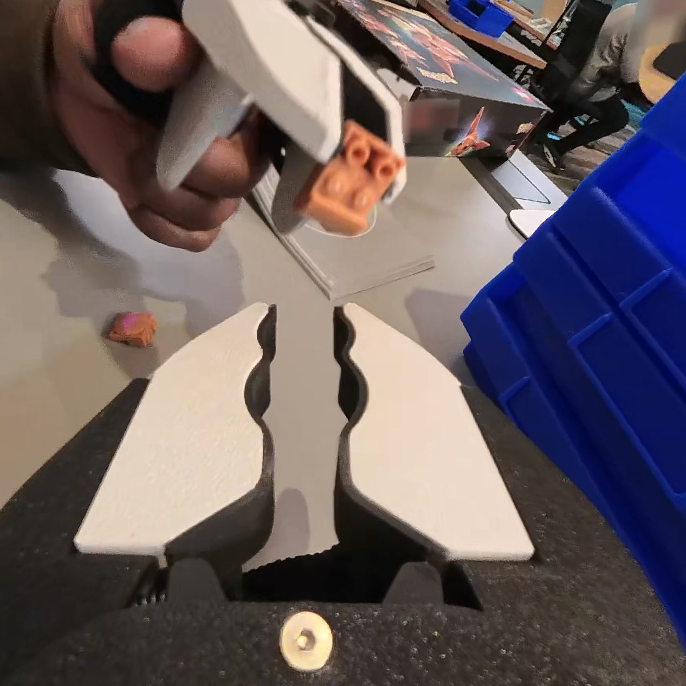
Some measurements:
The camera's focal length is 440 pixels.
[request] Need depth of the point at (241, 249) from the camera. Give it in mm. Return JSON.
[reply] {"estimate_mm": 278}
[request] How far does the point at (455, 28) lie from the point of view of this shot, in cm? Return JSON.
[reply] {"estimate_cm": 208.0}
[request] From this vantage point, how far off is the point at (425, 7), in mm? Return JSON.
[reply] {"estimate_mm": 2138}
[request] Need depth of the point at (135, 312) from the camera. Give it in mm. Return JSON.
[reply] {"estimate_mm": 201}
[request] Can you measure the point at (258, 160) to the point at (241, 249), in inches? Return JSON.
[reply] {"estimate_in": 4.4}
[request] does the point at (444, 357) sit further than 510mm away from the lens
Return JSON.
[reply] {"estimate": false}
